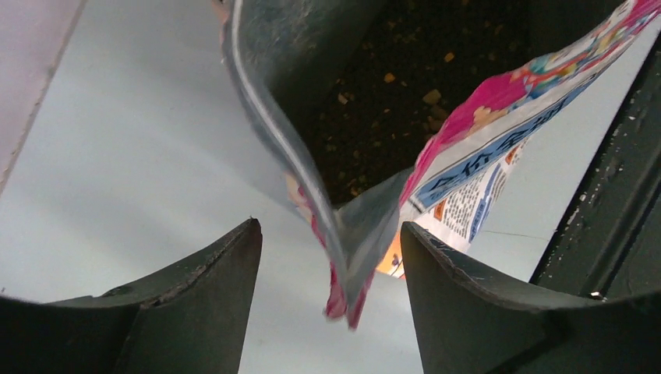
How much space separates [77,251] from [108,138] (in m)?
0.169

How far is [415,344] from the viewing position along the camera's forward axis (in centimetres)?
38.1

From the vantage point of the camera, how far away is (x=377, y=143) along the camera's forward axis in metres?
0.300

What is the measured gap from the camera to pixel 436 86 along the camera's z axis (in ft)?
1.030

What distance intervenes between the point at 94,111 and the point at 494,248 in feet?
1.864

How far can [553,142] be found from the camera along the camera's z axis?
36.3 cm

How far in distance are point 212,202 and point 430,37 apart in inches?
12.70

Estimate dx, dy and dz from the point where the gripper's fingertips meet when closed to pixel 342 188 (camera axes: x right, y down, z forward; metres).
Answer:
(0.011, -0.017, 0.143)

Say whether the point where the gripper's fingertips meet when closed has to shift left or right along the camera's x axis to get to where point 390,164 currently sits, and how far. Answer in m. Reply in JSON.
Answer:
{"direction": "right", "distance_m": 0.053}

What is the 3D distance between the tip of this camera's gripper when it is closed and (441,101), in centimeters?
22.1

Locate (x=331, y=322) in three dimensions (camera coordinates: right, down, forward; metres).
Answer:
(-0.001, 0.161, 0.401)

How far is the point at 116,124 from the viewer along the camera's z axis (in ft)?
1.561

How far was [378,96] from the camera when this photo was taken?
31.5 centimetres

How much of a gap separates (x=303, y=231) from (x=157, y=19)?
0.367 m

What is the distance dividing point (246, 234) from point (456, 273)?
0.077 metres

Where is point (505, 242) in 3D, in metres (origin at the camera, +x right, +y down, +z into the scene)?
(0.190, 0.060, 0.367)

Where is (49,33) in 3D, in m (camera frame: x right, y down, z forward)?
(-0.421, -0.230, 0.494)

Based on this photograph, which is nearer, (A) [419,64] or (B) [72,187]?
(A) [419,64]

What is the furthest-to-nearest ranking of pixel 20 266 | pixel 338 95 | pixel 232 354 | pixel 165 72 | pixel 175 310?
pixel 20 266 → pixel 165 72 → pixel 338 95 → pixel 232 354 → pixel 175 310

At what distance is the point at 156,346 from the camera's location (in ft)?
0.208

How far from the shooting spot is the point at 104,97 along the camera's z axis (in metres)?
0.483

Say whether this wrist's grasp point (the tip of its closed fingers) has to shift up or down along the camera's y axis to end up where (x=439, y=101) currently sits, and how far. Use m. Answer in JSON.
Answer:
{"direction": "up", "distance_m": 0.100}

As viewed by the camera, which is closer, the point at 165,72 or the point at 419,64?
the point at 419,64

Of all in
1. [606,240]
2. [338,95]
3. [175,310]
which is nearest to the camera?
[175,310]

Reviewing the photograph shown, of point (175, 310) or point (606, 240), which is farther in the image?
point (606, 240)

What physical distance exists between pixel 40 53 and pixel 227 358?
615 millimetres

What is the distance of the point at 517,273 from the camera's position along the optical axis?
36.3 centimetres
